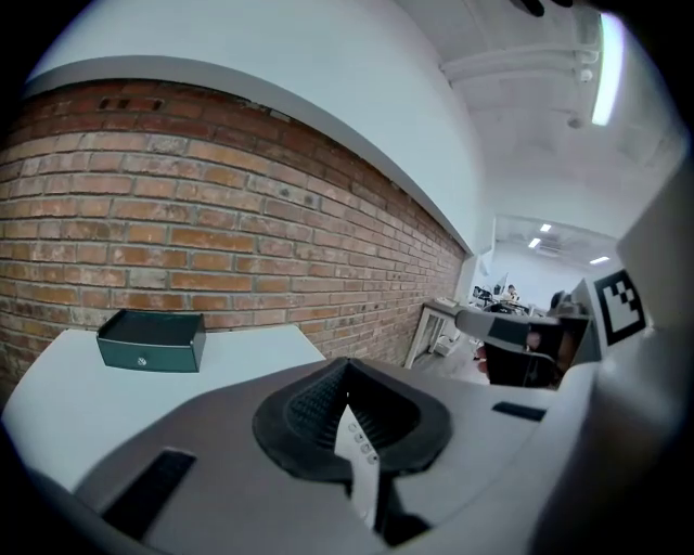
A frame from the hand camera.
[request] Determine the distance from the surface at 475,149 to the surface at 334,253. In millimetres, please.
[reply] 2364
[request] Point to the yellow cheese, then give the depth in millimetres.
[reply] no yellow cheese in this image
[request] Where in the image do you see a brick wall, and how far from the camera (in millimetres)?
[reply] 216,240, 371 millimeters
